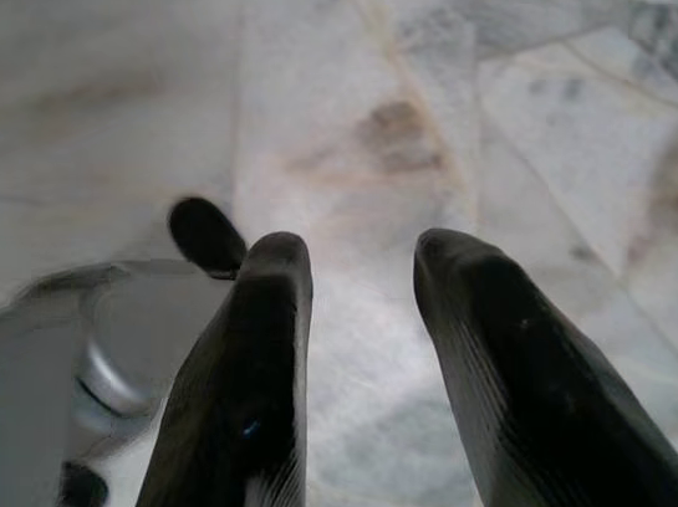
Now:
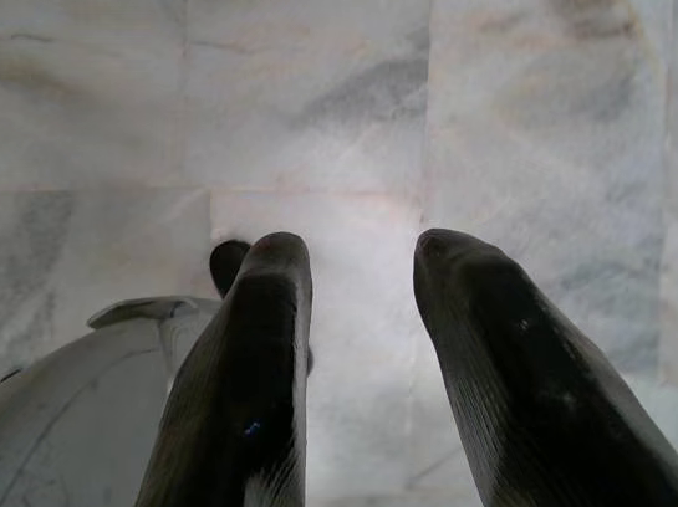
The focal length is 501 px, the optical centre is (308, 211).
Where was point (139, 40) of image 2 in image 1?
out of view
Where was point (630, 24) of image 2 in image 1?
[439, 155]
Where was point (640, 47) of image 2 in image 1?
[449, 179]
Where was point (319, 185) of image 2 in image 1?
hidden
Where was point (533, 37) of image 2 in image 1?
[341, 174]
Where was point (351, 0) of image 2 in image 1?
[150, 144]
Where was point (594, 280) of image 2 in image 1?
[410, 419]
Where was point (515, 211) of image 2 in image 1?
[328, 355]
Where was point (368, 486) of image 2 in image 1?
out of view
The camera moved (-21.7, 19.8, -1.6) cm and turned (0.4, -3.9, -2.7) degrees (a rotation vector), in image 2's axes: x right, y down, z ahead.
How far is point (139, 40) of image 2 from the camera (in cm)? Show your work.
Match in image 1: out of view, so can't triangulate
Depth by eye ≈ 68.5 cm
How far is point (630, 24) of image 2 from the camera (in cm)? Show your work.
Match in image 1: (439, 155)
Lens distortion: small
Without the rotation = (439, 155) rotated by (-0.4, 3.9, 2.7) degrees = (479, 165)
Parallax in x = 479 - 630 = -151 px
Pixels from centre = 479 - 308 = 171 px
Depth = (focal length * move right - pixels from centre * move ahead) / parallax = (501 * (-21.7) - 171 * (-1.6)) / (-151) = (-10871.7 - (-273.6)) / (-151) = -10598.1 / (-151) = 70.2 cm
